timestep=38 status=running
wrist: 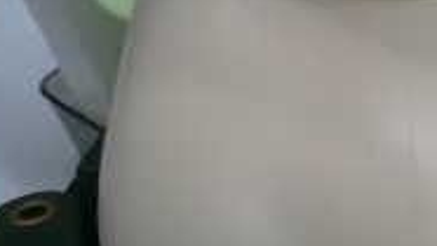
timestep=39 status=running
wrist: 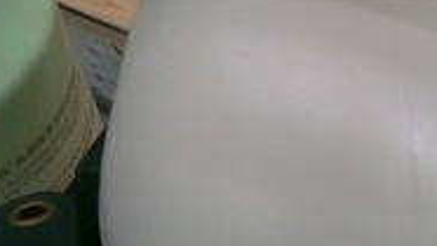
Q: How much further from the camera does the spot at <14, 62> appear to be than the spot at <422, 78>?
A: Roughly 5.8 cm
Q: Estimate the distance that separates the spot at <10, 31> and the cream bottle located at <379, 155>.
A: Roughly 9.6 cm
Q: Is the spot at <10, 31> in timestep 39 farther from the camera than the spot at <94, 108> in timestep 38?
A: No
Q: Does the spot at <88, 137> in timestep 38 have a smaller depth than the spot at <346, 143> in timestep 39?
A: No
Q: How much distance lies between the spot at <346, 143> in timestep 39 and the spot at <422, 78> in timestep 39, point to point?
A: Roughly 1.3 cm
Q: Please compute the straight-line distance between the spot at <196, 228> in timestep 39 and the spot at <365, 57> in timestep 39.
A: Roughly 2.9 cm
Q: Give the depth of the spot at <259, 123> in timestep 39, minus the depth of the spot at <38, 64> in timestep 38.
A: -38.3 cm
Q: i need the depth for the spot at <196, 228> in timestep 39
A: Roughly 6.1 cm
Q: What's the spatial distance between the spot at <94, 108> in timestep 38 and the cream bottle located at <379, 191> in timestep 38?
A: Roughly 27.4 cm
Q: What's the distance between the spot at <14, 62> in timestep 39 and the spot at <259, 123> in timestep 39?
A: Roughly 7.7 cm
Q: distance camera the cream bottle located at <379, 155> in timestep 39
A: Roughly 5.7 cm
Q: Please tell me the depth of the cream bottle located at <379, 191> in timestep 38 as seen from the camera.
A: Roughly 5.6 cm
